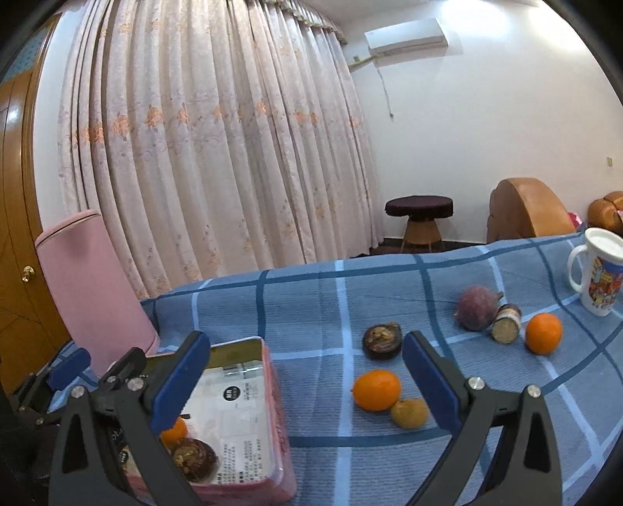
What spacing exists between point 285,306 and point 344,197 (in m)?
1.794

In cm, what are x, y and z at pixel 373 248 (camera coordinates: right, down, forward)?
(70.8, -18.1, 234.7)

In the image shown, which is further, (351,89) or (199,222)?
(351,89)

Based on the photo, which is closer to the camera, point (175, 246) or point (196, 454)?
point (196, 454)

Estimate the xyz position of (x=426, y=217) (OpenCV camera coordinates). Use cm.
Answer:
(98.9, -39.9, 172.0)

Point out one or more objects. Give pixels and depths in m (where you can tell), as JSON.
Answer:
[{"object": "white mug", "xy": [600, 272]}, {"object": "small yellowish fruit", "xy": [408, 413], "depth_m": 0.138}, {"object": "dark husked fruit", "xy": [381, 339], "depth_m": 0.218}, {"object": "purple fruit", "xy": [477, 313], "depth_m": 0.194}, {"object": "blue checked worktop", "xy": [311, 295], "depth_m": 0.288}]

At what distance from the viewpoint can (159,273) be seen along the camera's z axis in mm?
842

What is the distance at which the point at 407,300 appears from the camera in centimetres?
25.9

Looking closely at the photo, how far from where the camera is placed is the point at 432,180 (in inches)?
79.86

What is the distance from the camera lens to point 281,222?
1.323m

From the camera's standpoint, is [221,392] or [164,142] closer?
[221,392]

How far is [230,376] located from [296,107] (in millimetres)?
1669

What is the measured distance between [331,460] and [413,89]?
265.1 centimetres

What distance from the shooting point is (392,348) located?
208mm

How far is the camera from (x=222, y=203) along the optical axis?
1091 mm

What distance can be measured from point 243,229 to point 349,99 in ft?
5.663

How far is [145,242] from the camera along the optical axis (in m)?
0.791

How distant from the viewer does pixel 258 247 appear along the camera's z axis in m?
1.284
